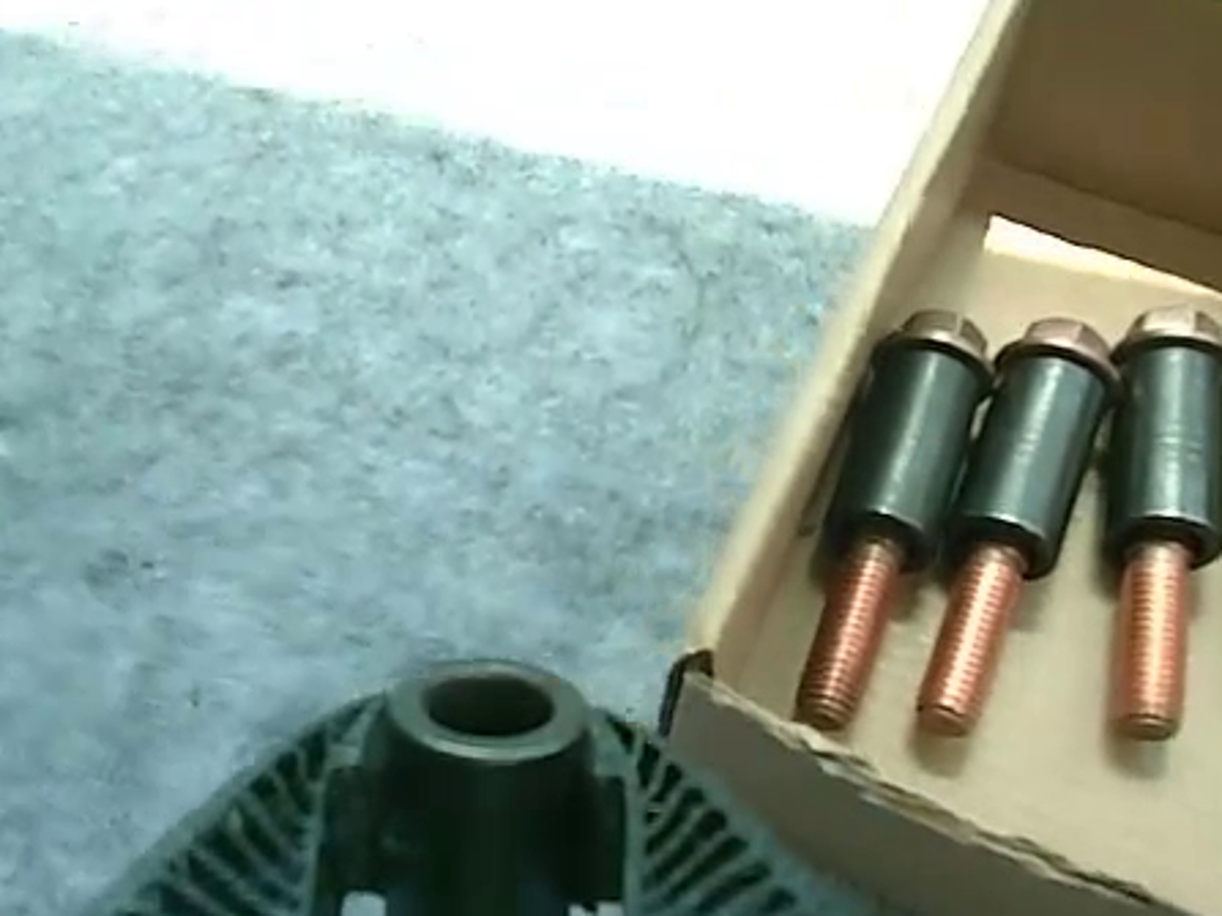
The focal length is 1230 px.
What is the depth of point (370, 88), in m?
0.26
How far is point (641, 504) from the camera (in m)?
0.21
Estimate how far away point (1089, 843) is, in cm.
18.3
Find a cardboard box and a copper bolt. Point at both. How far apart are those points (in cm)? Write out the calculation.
Cardboard box: pixel (1152, 135), depth ≈ 23.0 cm
Copper bolt: pixel (993, 572), depth ≈ 19.3 cm
Offset in the image plane ≈ 9.0 cm
Depth offset = 23.0 - 19.3 = 3.7 cm
Straight-line distance = √(offset in the image plane² + depth offset²) = √(9.0² + 3.7²) = 9.7 cm
